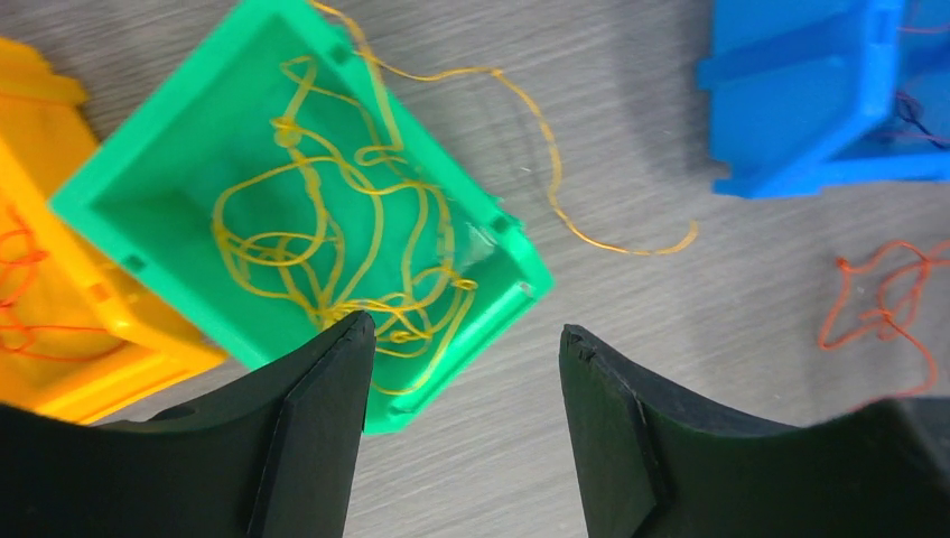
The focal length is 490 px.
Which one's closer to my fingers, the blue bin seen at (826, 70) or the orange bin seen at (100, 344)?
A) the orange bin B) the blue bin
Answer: B) the blue bin
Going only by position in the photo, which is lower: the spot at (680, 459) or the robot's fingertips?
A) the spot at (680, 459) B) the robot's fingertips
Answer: A) the spot at (680, 459)
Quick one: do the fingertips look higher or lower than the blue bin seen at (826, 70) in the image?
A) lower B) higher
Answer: A) lower
